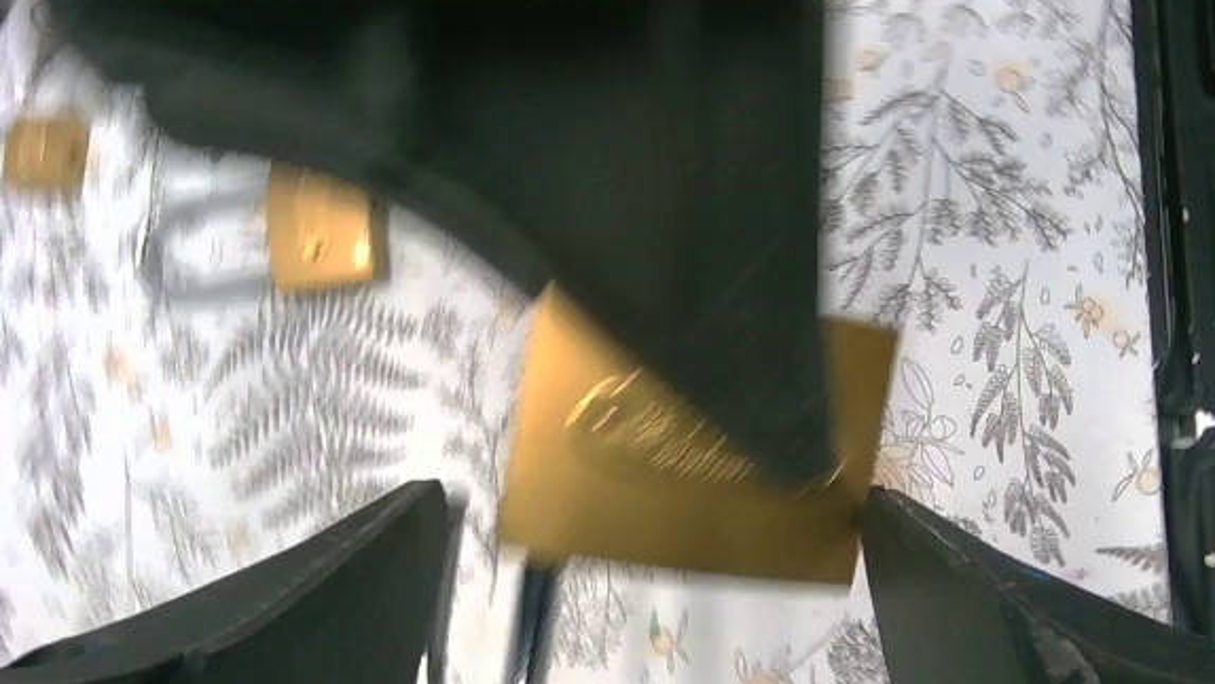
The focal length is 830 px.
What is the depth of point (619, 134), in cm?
11.5
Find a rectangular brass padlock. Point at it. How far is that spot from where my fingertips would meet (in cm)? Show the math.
Where the fingertips would meet: at (653, 506), depth ≈ 14.9 cm
Rectangular brass padlock: at (45, 145), depth ≈ 37.1 cm
Ahead = object depth - fingertip depth = 37.1 - 14.9 = 22.2 cm
Right of the fingertips ≈ -27.7 cm
Down from the fingertips ≈ -13.6 cm
Straight-line distance = √(ahead² + right² + down²) = √(22.2² + (-27.7)² + (-13.6)²) = 38.0 cm
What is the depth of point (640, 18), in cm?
11.1
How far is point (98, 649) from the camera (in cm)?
7.6
